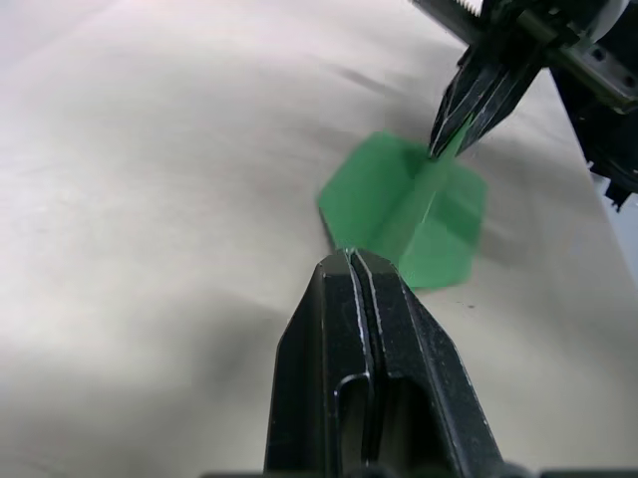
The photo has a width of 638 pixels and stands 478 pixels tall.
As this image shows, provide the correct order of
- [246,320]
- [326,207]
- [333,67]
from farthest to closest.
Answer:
[333,67]
[326,207]
[246,320]

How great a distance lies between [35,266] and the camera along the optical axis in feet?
0.452

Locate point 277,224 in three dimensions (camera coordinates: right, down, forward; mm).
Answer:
(-18, -6, 172)

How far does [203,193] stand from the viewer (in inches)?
6.86

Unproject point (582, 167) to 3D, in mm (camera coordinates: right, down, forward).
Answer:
(177, -47, 260)

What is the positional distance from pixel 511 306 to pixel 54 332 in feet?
0.578

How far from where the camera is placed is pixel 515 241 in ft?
0.652

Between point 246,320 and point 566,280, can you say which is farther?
point 566,280

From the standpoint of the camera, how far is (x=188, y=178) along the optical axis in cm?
17.8

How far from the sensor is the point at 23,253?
5.51 inches

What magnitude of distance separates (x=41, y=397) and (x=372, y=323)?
108 millimetres

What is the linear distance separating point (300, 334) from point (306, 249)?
0.324 feet

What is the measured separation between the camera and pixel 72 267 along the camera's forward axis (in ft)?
0.460

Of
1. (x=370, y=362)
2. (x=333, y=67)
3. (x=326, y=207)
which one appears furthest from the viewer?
(x=333, y=67)

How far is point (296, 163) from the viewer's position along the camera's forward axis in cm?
20.0

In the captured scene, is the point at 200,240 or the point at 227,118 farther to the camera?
the point at 227,118

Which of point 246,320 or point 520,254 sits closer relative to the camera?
point 246,320

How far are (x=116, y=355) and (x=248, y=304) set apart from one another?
0.151 ft

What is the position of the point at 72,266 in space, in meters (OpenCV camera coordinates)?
(-0.090, 0.010, 0.141)

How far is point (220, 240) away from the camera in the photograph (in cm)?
16.0

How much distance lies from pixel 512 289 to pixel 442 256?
0.115 feet

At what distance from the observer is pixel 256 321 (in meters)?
0.142

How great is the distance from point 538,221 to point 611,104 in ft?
0.212
